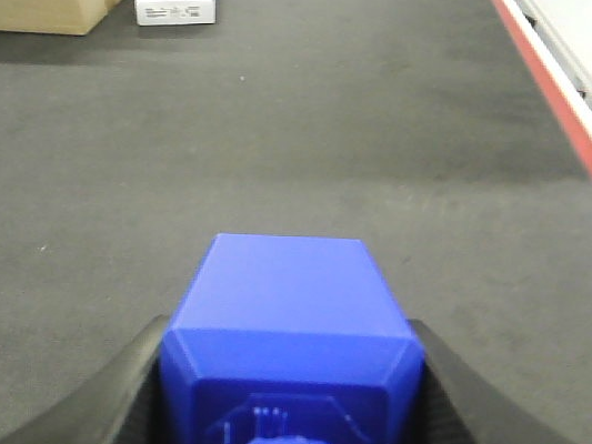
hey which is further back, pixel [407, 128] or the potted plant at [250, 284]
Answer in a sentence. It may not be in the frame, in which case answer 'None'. None
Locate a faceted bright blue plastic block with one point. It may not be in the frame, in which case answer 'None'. [289, 289]
